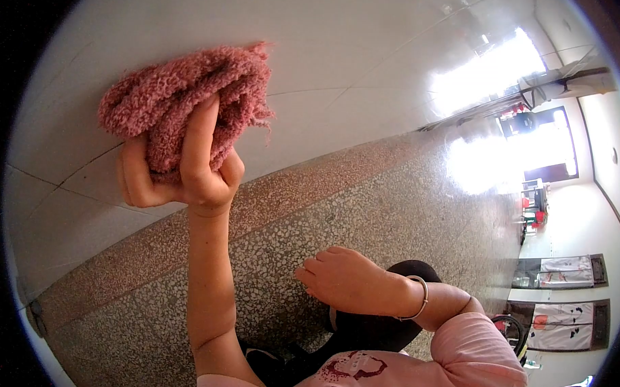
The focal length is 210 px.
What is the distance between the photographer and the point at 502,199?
6.462 ft

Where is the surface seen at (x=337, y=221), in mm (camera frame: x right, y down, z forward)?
(95, 95, 709)

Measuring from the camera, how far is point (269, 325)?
1.781 ft

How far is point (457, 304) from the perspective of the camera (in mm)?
218

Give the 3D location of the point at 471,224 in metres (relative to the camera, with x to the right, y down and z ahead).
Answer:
(1.252, 0.215, 1.259)

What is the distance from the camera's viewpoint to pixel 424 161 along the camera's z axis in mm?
1023

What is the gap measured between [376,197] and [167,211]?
73.7 centimetres

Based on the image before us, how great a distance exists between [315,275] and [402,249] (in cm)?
72.0

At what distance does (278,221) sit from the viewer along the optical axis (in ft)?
2.02

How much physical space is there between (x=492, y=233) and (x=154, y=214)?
8.502ft

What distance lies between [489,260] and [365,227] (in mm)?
1794

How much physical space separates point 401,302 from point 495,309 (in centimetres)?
312.9

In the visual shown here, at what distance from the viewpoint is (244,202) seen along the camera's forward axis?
1.901ft

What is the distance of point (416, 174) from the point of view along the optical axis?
3.123ft

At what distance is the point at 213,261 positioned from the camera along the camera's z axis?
210mm

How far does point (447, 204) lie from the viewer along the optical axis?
3.577ft

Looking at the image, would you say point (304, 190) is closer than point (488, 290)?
Yes

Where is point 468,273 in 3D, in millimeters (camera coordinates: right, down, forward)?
(1182, 583, 1154)

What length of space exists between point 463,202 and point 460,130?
76.8 centimetres
